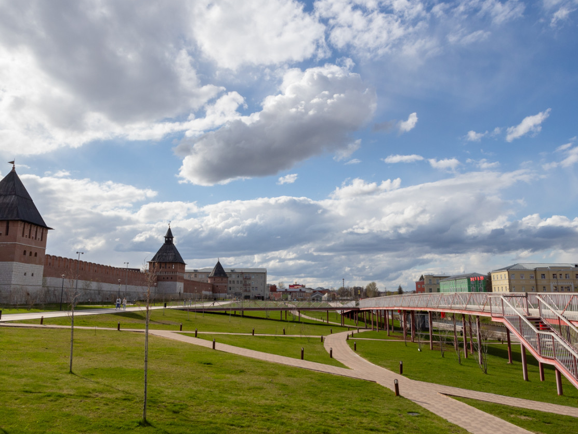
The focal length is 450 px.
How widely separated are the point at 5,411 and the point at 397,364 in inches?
873

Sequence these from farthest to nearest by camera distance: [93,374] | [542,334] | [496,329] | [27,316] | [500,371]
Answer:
[496,329] → [27,316] → [500,371] → [542,334] → [93,374]

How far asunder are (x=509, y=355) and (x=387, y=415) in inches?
923

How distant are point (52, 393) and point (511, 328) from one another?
24172 millimetres

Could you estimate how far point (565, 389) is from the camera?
75.5 ft

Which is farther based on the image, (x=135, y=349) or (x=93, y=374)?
(x=135, y=349)

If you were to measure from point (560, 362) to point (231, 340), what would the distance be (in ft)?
71.9

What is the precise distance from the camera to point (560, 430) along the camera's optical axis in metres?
14.7

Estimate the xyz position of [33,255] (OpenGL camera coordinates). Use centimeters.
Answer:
(-3334, -499, -5878)

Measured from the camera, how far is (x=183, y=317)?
5586 centimetres

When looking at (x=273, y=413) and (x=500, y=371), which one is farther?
(x=500, y=371)

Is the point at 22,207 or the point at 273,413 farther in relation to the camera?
the point at 22,207

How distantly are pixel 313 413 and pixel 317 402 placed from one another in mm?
1672

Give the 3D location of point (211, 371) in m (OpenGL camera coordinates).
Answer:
(-3.42, -6.75, -19.93)

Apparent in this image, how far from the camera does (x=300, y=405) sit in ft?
49.7

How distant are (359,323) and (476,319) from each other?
4873 cm

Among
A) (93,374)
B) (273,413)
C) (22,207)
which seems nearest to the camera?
(273,413)

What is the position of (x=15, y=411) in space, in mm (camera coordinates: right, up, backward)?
(-6932, -4922, -11535)

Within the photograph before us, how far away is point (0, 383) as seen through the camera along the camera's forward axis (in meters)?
14.1

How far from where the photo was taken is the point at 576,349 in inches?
867

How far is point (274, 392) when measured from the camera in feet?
54.7

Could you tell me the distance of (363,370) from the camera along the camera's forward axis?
2472 cm

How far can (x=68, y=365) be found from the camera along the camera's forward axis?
1844 centimetres
